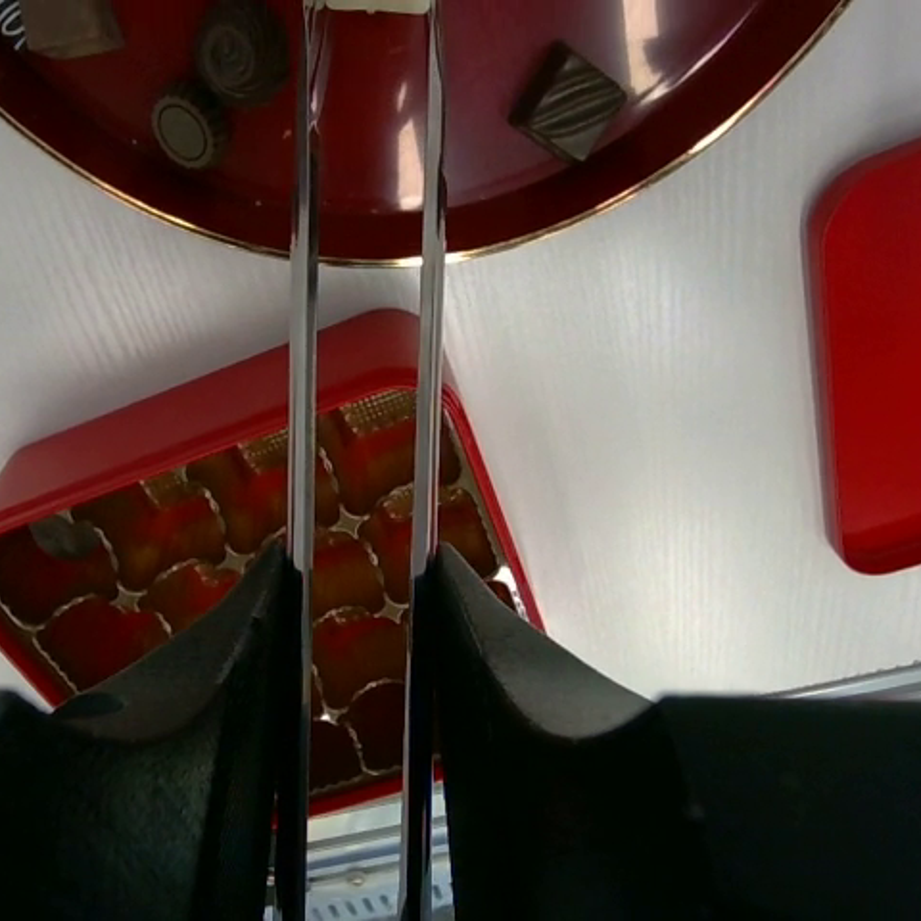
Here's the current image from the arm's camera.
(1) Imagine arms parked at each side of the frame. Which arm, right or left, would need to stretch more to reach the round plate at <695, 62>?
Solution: left
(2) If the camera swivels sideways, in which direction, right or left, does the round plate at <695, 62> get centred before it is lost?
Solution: right
